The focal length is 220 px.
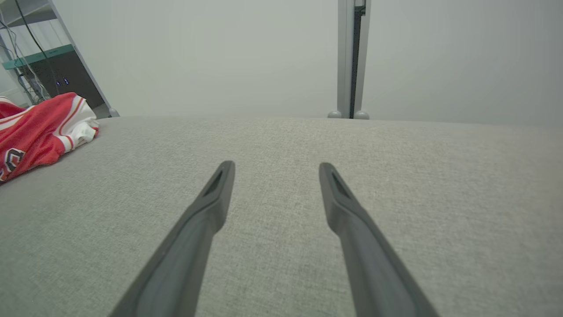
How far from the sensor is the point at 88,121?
1.264ft

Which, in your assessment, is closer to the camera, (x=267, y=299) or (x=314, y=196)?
(x=267, y=299)

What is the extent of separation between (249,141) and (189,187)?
99mm

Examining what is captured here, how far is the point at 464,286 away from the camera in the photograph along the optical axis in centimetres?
11.6

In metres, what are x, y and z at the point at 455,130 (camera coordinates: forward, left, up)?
(0.256, -0.214, 0.031)

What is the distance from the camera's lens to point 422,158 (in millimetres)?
212

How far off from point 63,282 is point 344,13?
0.60 m

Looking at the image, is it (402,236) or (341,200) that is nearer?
(341,200)

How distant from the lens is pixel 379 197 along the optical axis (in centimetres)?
17.6

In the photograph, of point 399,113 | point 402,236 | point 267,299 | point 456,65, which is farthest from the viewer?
point 399,113

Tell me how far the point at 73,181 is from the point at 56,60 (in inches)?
83.39

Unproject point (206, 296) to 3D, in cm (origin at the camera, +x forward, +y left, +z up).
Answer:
(13.1, 4.6, -8.7)

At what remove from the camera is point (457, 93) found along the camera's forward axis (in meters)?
0.47

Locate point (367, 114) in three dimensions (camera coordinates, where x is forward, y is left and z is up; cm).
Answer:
(57.3, -23.2, 11.0)

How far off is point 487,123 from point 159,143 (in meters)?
0.69

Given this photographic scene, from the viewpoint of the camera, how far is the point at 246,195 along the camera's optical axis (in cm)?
19.6

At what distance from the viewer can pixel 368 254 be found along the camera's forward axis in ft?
0.20

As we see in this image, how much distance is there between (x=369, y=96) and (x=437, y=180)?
0.41 meters

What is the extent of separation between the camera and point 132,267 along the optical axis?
153 millimetres

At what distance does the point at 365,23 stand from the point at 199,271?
55.3 cm

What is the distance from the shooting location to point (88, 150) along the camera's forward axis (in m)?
0.33

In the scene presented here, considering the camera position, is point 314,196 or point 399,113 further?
point 399,113

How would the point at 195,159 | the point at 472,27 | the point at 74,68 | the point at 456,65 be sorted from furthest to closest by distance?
the point at 74,68, the point at 456,65, the point at 472,27, the point at 195,159
